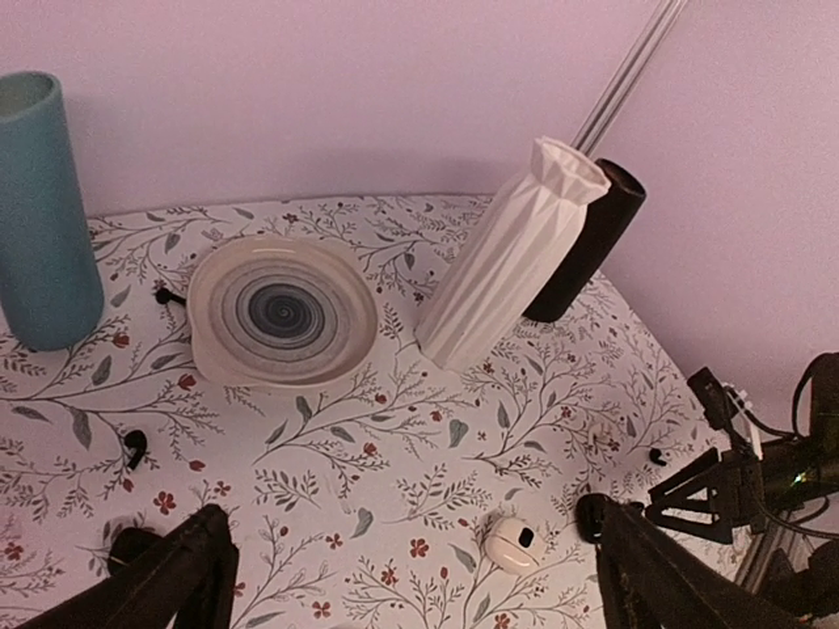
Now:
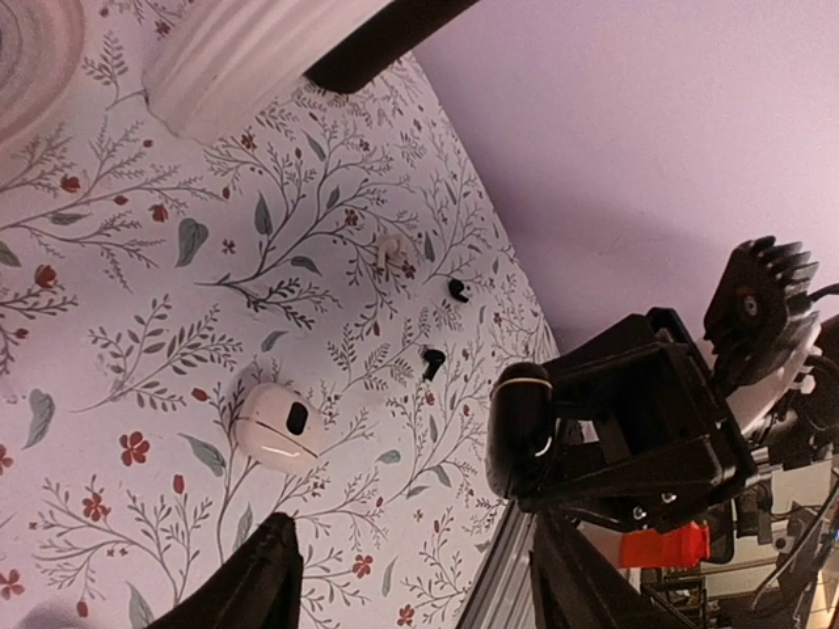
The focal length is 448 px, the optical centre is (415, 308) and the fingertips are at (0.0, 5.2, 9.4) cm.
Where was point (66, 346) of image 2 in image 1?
[382, 487]
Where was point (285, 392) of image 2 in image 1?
[519, 521]
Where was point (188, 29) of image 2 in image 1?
[440, 305]
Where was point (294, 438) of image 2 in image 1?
[524, 549]
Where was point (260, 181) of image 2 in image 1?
[499, 393]
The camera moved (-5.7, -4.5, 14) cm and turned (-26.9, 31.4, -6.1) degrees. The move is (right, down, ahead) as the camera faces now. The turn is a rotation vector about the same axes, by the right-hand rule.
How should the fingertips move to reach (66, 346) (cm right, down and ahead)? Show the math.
Same point in image 1: (382, 487)
Lens distortion: too large to triangulate
Depth ≈ 16.5 cm
Right of the camera ≈ -16.3 cm
Down from the camera ≈ 1.8 cm
From the fingertips = (right, down, depth) − fingertips = (-16.3, 1.8, 16.5) − (0.0, 5.2, 9.4) = (-16.3, -3.4, 7.1) cm
Between the fingers? no
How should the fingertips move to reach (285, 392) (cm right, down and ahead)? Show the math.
Same point in image 1: (519, 521)
Lens distortion: too large to triangulate
Depth ≈ 23.9 cm
Right of the camera ≈ -7.2 cm
Down from the camera ≈ 4.7 cm
From the fingertips = (right, down, depth) − fingertips = (-7.2, 4.7, 23.9) − (0.0, 5.2, 9.4) = (-7.2, -0.5, 14.5) cm
Between the fingers? no
